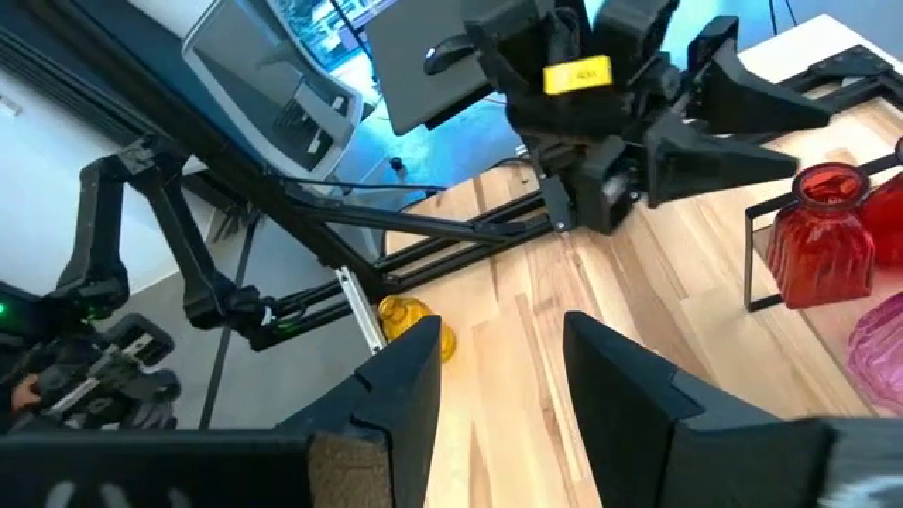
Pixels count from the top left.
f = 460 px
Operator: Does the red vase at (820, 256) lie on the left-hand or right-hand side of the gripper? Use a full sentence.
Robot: Compared with the jaws, the red vase at (820, 256) is off to the right.
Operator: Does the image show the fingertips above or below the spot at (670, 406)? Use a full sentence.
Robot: The fingertips appear above the spot at (670, 406) in the image.
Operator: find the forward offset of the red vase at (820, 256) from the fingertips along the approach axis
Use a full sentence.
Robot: The remaining forward travel before the fingers are even with the red vase at (820, 256) is 0.190m.
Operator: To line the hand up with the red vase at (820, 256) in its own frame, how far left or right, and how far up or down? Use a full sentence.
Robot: The sideways and vertical offset from the gripper's axis to the red vase at (820, 256) is 0.232m right and 0.052m down.
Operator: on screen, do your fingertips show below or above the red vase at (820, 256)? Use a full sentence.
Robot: In the shot, the fingertips are below the red vase at (820, 256).
